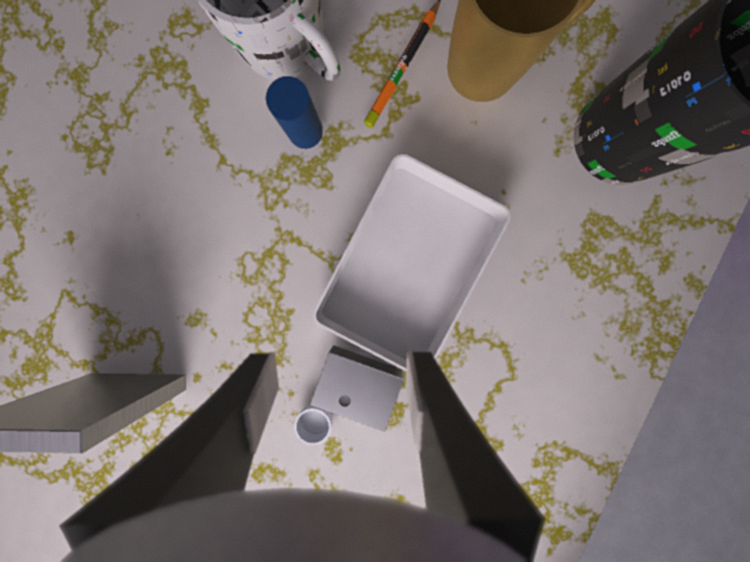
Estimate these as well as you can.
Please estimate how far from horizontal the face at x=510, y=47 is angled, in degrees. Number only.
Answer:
89
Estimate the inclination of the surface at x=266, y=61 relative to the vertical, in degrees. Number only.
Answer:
4
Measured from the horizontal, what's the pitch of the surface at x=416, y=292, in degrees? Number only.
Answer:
0
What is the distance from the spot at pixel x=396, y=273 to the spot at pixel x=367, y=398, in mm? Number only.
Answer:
105
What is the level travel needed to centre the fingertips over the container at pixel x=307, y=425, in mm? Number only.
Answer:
102
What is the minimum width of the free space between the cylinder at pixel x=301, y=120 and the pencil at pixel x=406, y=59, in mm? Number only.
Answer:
35
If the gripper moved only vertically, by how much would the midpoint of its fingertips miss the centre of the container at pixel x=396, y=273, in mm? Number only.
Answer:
54
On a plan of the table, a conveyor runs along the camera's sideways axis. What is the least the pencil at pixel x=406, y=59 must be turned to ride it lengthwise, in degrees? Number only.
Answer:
60
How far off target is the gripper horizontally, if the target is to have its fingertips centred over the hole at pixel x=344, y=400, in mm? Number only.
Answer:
69
